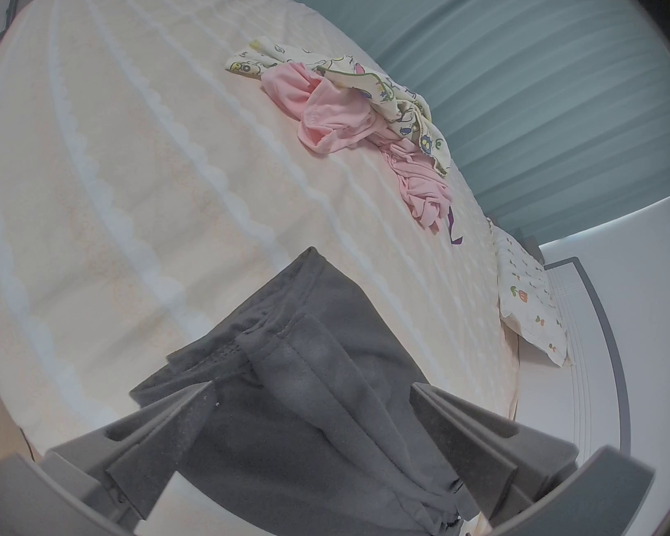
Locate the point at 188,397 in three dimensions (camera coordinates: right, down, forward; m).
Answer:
(-0.056, 0.050, 0.062)

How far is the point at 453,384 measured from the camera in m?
0.29

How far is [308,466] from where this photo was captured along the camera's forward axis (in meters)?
0.10

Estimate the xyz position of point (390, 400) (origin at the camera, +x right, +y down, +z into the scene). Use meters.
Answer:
(0.053, 0.119, 0.172)

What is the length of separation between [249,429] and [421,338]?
0.743 ft

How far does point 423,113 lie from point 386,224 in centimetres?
24.8

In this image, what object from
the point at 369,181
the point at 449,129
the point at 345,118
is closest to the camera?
the point at 345,118

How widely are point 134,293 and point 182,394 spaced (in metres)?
0.07

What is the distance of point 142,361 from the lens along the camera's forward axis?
0.260ft

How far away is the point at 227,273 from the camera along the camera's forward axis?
0.13m

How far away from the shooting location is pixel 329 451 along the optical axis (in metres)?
0.12

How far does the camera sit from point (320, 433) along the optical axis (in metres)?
0.12

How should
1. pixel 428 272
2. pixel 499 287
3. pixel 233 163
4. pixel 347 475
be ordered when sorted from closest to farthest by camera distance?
pixel 347 475 < pixel 233 163 < pixel 428 272 < pixel 499 287

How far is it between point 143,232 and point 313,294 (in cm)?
12.3

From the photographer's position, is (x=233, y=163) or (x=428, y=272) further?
(x=428, y=272)

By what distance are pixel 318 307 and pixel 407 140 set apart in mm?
334

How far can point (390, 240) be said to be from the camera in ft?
0.90

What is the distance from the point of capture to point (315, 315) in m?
0.15

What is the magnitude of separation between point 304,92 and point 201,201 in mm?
198

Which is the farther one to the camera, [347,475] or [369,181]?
[369,181]

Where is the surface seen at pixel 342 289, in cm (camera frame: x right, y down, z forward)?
(0.6, 1.7, 16.7)

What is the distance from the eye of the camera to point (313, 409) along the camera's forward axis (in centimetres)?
11.8

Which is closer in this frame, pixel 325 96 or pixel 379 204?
pixel 325 96
